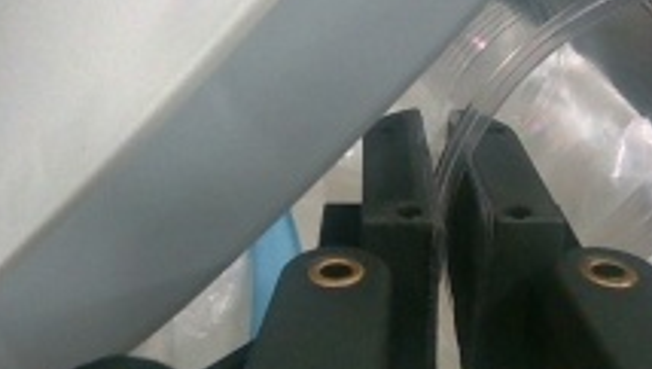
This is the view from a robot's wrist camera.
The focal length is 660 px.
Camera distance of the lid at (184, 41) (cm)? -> Its depth is about 6.9 cm.
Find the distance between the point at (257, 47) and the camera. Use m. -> 0.062 m.
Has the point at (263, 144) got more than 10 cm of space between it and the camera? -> No
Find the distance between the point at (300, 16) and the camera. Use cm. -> About 6.1 cm.
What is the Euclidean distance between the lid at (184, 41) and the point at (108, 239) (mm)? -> Straight line: 23 mm.
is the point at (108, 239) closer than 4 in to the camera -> Yes
